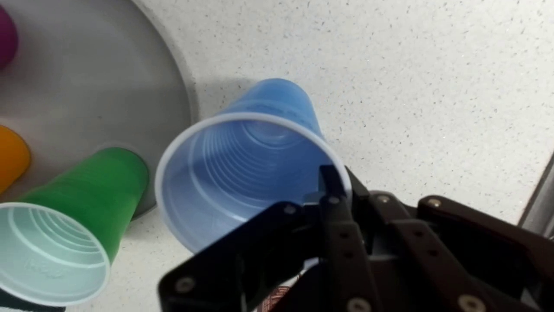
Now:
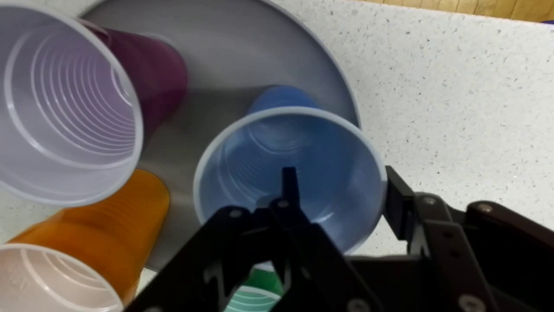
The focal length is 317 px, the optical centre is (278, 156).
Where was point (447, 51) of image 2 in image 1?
out of view
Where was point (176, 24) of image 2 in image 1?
out of view
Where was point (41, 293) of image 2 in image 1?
out of view
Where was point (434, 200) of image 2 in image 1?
on the gripper
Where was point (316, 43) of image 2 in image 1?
out of view
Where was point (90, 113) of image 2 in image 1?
out of view
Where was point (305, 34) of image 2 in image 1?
out of view
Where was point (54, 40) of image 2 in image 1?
out of view
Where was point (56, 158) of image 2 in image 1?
out of view
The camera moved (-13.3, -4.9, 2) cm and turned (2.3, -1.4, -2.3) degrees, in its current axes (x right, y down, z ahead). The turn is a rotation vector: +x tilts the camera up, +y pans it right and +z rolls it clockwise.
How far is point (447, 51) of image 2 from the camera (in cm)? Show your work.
In image 1: out of view, so can't triangulate
Depth ≈ 23.7 cm
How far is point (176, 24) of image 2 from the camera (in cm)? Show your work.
In image 1: out of view, so can't triangulate
Depth ≈ 23.5 cm
